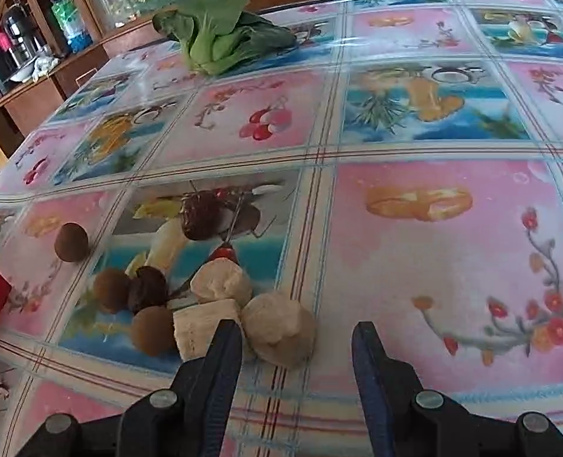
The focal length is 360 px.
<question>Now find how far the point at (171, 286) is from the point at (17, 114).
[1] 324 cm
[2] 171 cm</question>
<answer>[2] 171 cm</answer>
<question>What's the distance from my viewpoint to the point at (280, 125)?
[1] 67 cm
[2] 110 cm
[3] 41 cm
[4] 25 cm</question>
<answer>[4] 25 cm</answer>
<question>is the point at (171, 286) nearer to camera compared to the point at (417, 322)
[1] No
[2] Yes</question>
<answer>[1] No</answer>
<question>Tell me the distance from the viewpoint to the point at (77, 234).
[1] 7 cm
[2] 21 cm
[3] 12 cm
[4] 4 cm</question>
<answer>[2] 21 cm</answer>
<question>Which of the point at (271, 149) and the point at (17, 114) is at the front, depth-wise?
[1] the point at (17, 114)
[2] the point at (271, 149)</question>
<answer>[2] the point at (271, 149)</answer>
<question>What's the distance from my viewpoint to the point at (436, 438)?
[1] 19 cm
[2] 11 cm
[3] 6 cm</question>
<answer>[3] 6 cm</answer>
